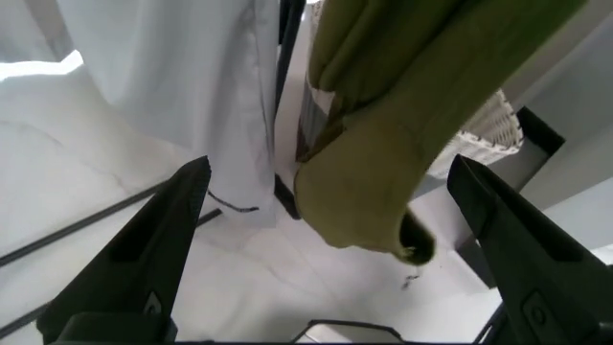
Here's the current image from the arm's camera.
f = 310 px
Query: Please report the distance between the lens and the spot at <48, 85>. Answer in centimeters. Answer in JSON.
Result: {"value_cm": 88.5}
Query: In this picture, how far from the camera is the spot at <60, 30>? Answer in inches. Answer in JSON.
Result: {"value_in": 34.2}
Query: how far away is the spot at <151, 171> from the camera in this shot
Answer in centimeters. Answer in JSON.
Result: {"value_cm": 84.0}
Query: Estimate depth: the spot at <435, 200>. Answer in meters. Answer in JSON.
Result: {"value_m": 1.057}
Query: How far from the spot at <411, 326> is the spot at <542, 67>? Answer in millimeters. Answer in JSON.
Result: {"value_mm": 997}
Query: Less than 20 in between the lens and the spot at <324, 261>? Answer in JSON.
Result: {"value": false}
